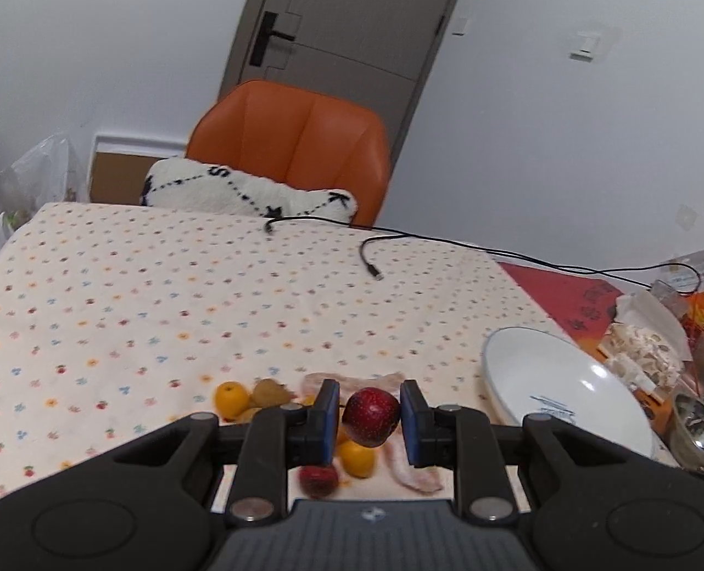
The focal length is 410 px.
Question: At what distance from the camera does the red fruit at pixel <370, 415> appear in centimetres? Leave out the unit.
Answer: 13.6

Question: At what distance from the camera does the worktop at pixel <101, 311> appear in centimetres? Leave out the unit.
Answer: 29.7

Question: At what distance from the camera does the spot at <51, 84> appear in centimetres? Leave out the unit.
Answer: 113.8

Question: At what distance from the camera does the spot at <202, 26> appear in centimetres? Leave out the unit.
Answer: 127.6

